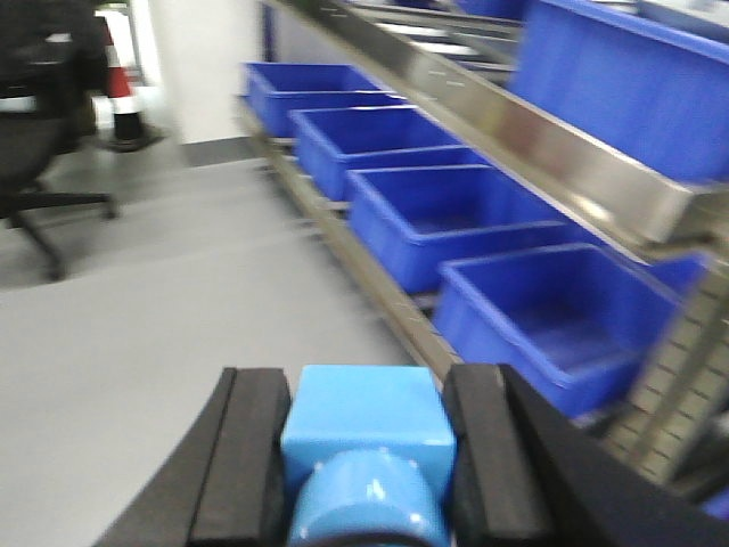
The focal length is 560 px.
Q1. Point to a light blue plastic block.
A1. (365, 423)

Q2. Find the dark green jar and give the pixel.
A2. Dark green jar not visible.

